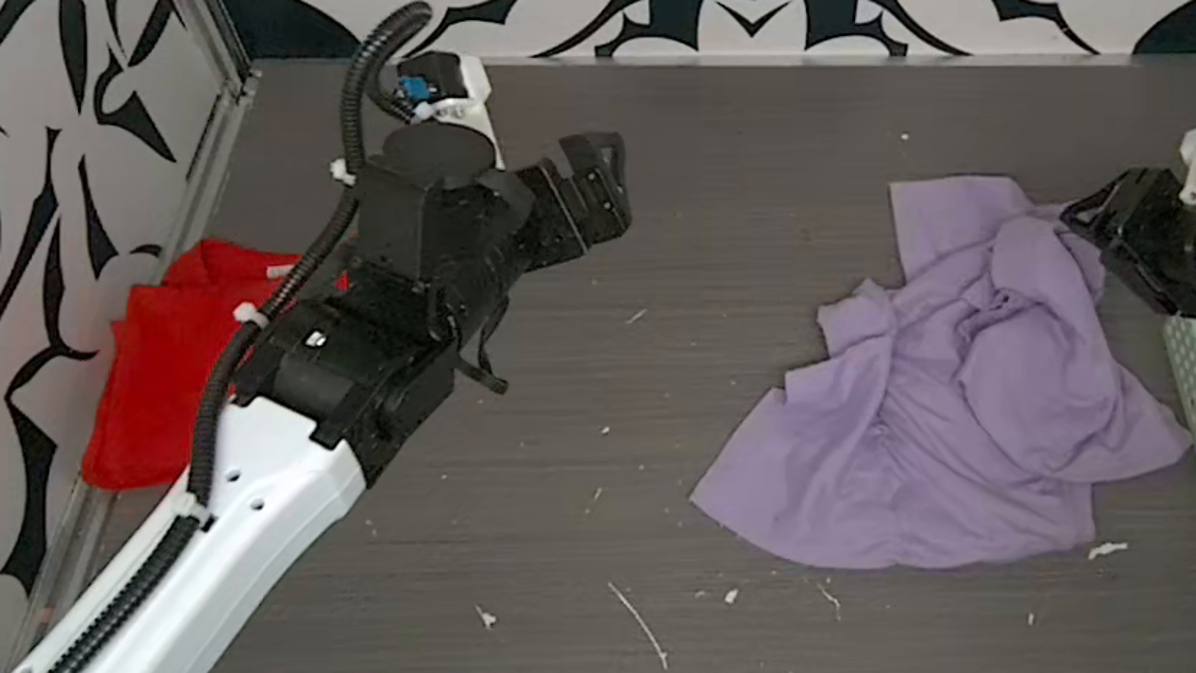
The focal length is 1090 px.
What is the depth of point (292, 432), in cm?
49.3
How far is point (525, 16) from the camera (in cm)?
123.7
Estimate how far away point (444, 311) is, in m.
0.571
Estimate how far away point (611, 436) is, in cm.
95.2
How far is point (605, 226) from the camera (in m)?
0.673
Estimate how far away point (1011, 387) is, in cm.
94.6
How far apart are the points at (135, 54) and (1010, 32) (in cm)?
93.3
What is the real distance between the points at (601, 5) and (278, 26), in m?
0.371
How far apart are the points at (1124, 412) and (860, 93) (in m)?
0.462
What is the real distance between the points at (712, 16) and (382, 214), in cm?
75.0
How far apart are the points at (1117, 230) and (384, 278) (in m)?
0.500
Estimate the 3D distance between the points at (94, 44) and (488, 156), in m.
0.673
